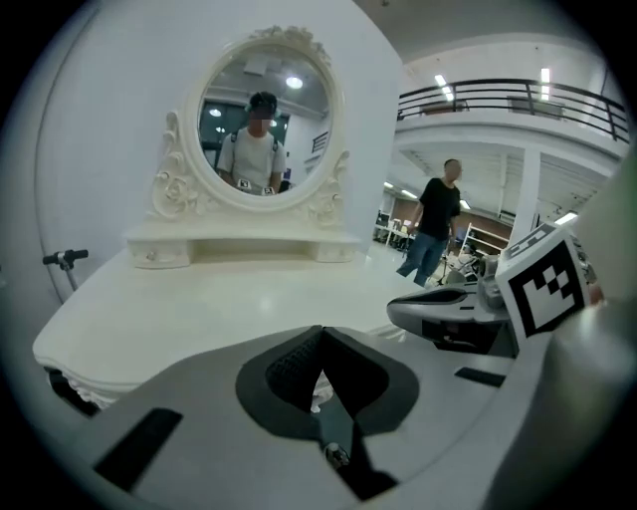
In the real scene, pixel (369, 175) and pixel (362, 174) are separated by 55 millimeters, point to point.
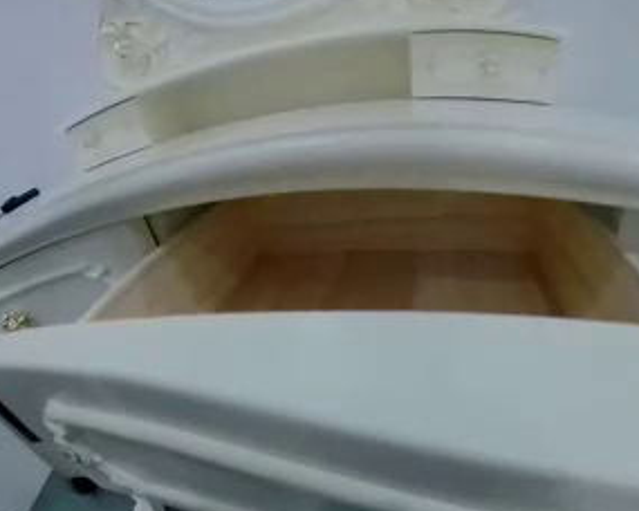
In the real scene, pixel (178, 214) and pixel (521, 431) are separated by 291 millimeters, point to point.
